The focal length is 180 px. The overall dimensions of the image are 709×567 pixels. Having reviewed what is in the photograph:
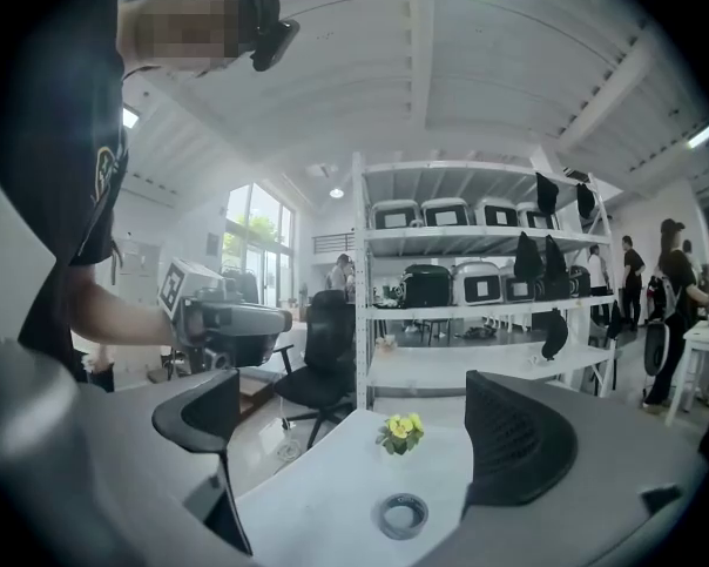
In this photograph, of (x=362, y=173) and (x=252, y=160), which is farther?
(x=252, y=160)

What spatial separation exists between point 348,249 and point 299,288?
1.99m

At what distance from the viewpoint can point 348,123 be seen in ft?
4.66

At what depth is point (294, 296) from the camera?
18.137 feet

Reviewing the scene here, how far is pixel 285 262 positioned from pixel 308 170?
9.235 feet

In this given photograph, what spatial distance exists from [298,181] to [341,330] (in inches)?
197.52

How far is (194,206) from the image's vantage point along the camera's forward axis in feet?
6.71

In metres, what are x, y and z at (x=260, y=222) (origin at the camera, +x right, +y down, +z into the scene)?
(-2.501, -1.632, 4.268)

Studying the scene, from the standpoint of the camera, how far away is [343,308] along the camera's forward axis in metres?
1.46

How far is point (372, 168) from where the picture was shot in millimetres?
942

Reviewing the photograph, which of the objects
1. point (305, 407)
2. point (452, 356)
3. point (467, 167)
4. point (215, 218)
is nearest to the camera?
point (467, 167)

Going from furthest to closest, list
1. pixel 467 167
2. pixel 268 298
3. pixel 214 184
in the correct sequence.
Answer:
1. pixel 268 298
2. pixel 214 184
3. pixel 467 167

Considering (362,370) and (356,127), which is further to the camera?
(356,127)

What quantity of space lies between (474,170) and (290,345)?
5.841 feet

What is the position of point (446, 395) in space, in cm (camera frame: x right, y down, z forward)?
(85.2, 102.4, 136.9)

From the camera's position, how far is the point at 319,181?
4.87m

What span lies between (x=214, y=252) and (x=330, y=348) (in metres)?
3.05

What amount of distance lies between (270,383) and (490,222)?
2.25 meters

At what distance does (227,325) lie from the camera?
0.530ft

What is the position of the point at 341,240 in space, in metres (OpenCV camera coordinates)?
(-0.440, -1.421, 5.705)

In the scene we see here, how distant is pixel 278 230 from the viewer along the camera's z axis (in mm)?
5081

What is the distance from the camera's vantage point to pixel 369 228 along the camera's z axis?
1.02 m
